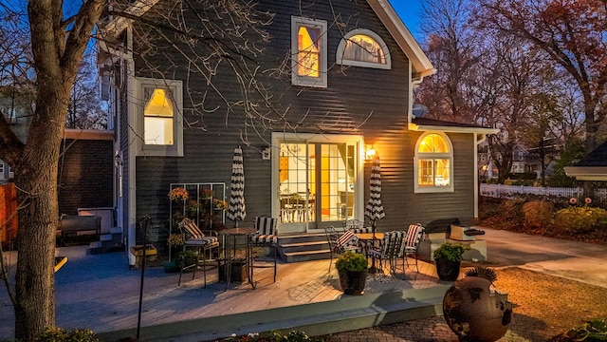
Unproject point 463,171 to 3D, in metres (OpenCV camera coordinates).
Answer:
(4.63, 0.01, 11.94)

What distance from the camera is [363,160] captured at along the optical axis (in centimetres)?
1074

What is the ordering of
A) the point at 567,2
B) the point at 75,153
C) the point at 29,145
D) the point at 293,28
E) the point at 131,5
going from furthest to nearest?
the point at 567,2 → the point at 75,153 → the point at 293,28 → the point at 131,5 → the point at 29,145

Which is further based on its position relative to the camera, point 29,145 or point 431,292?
point 431,292

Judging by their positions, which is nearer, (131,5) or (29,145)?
(29,145)

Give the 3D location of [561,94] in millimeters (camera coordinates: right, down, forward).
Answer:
(13218, -3919, 21156)

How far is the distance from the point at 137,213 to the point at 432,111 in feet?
62.3

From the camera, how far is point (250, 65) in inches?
383

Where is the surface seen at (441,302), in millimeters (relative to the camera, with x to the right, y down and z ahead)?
(2336, 2223, 6977)

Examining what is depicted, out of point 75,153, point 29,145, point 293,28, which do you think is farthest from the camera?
point 75,153

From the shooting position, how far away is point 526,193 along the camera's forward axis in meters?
18.7

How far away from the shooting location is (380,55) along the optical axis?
11125mm

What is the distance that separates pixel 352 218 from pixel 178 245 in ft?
14.7

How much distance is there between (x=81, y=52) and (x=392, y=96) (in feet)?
27.4

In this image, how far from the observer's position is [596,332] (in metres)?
5.21

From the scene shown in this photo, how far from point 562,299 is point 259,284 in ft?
17.8

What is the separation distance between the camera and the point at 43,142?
4090 millimetres

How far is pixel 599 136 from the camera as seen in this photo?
56.6 ft

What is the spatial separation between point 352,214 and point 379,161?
5.32ft

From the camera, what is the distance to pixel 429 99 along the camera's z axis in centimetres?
2356

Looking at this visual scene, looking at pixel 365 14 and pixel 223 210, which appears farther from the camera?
pixel 365 14

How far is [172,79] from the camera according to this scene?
8.91 meters

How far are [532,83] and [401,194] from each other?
49.0 feet
